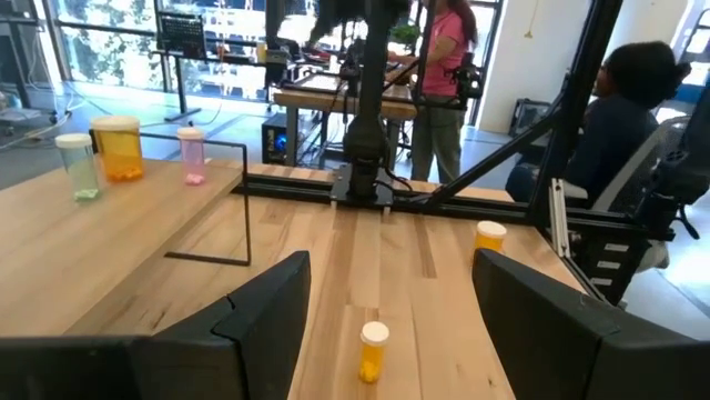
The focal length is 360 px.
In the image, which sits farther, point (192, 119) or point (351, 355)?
point (192, 119)

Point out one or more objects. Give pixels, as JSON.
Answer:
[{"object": "table", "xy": [527, 262]}]

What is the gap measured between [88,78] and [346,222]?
5.143 meters

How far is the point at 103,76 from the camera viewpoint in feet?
14.161

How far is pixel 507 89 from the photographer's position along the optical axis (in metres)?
4.947

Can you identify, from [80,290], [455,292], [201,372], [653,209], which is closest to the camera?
[201,372]

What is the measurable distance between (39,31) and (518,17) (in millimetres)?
5431

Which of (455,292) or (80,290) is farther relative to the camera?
(455,292)

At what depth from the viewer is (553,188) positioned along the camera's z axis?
70.1 centimetres

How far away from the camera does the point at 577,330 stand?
6.2 cm

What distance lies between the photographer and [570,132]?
0.667 meters

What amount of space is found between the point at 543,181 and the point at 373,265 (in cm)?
40.3

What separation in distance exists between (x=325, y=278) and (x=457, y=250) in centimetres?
24.7

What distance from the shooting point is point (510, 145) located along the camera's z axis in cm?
69.9

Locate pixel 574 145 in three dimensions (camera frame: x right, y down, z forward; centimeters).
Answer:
(41.0, -11.1, 67.7)

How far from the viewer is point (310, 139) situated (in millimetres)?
3085

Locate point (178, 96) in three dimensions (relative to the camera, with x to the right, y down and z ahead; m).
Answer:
(-2.214, -1.318, 4.381)

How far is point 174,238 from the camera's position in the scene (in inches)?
12.44
